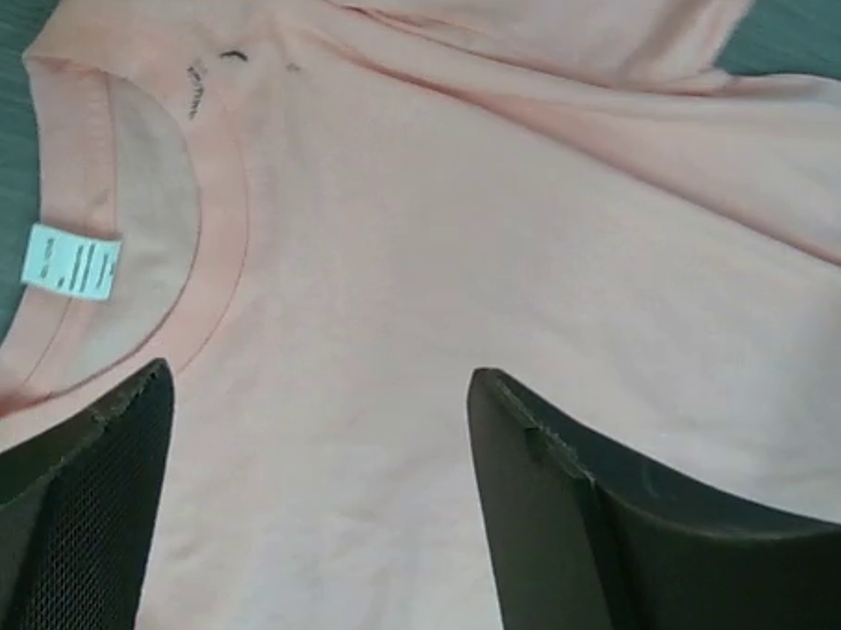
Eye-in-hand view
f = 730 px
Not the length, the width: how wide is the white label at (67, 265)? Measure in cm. Approximately 2.5cm
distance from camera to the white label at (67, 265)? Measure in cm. Approximately 29.4cm
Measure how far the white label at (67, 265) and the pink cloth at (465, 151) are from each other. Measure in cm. Approximately 18.3cm
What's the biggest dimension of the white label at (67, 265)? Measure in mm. Approximately 35mm
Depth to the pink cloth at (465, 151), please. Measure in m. Approximately 0.338m
